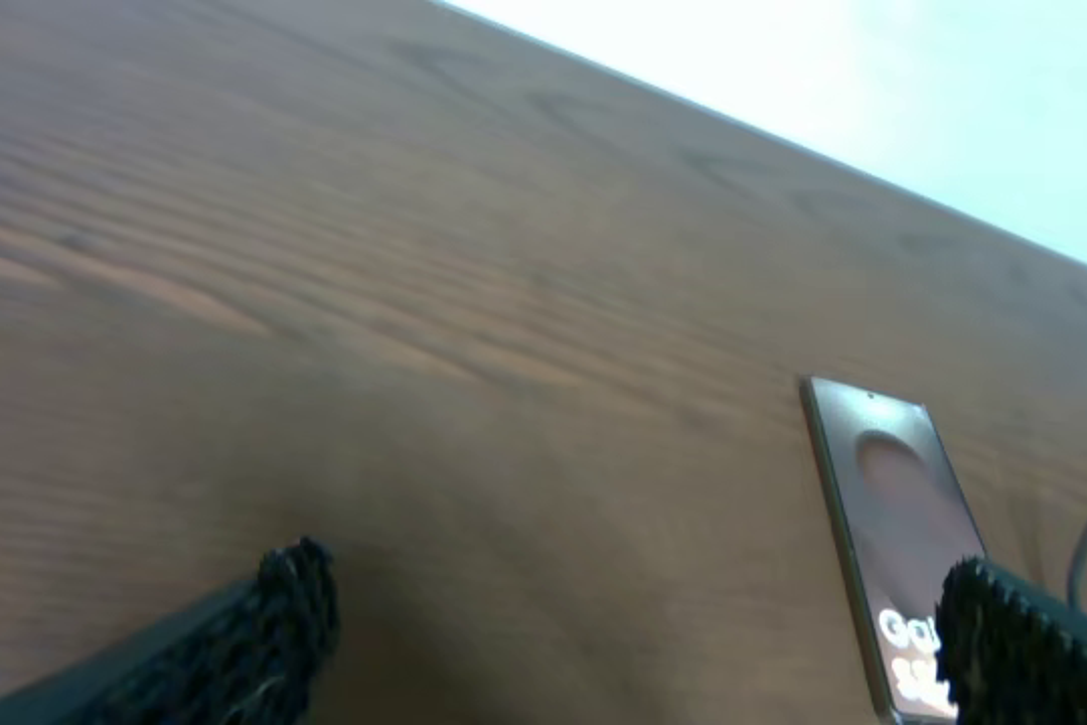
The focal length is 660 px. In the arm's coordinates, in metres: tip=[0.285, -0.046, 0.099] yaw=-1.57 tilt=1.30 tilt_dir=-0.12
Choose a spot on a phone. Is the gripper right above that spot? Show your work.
Phone: at (904, 526)
Where the gripper would land: below the picture
Error right in the picture ≈ 0.171 m
Error up in the picture ≈ 0.116 m
Picture right, in the arm's axes = (cos(yaw), sin(yaw)) = (cos(-1.57), sin(-1.57)) = (0.001, -1.000)
Picture up, in the arm's axes = (-sin(yaw), cos(yaw)) = (1.000, 0.001)
Move = error right × picture right + error up × picture up = 0.171 × (0.001, -1.000) + 0.116 × (1.000, 0.001) = (0.116, -0.171) m
Target = tip + move = (0.285, -0.046) + (0.116, -0.171) = (0.401, -0.217) m
Length of the move = √(0.116² + (-0.171)²) = 0.207 m
Lined up (within 0.02 m)? 0.207 ≥ 0.02, so no
